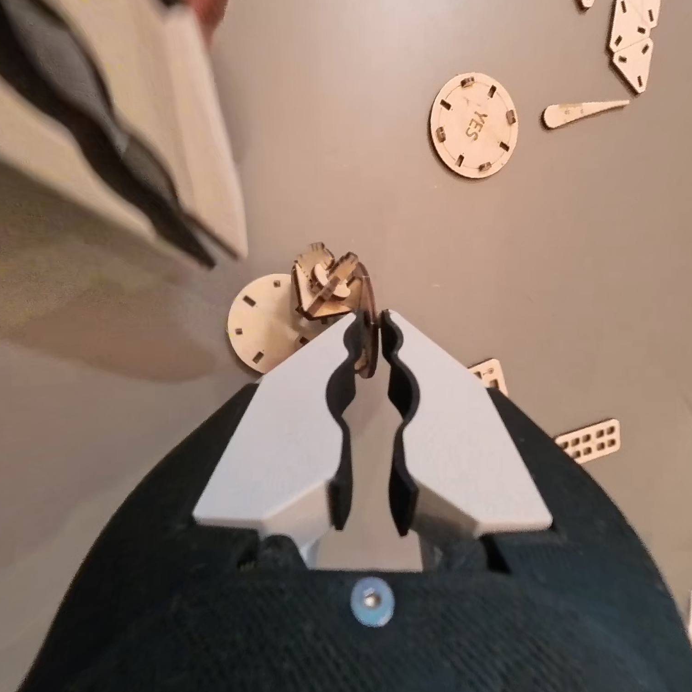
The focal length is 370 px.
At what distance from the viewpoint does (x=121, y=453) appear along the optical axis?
195 millimetres

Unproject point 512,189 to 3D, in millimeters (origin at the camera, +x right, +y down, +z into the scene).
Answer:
(99, -92, 210)

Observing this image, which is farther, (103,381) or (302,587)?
(103,381)

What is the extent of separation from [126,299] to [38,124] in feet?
0.32

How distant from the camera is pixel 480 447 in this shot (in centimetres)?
7.5

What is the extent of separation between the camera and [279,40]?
178 millimetres

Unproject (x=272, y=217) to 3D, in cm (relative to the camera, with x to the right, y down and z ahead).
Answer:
(-3.6, -6.5, 19.0)

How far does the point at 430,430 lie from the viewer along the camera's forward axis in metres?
0.08

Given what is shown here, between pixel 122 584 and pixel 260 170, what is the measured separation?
0.18 metres

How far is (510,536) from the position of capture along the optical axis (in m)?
0.06

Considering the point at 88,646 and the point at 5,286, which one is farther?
the point at 5,286

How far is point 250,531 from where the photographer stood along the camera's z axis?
6.4cm

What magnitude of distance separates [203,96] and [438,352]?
91mm

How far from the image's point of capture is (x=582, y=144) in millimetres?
213

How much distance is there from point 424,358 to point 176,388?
0.14 meters

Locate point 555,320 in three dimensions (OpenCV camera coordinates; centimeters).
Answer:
(13.7, -1.6, 22.9)

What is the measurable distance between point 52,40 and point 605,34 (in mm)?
270

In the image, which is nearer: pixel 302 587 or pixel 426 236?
pixel 302 587

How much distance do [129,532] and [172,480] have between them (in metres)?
0.01

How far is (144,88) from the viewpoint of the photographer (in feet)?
0.30

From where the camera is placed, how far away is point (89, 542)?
199 mm
